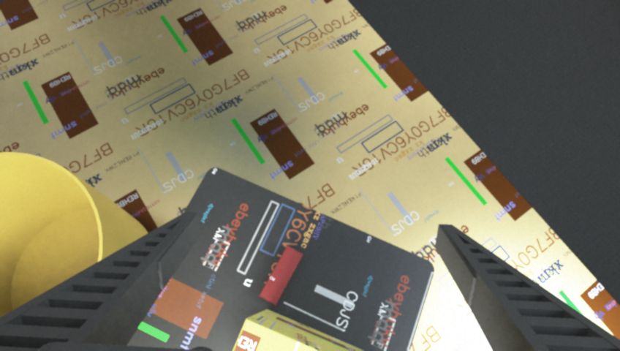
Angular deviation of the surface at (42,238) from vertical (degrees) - 90°
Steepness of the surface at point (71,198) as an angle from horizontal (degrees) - 85°
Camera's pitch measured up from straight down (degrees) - 19°
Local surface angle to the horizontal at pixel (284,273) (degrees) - 0°
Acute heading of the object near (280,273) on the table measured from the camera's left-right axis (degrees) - 61°
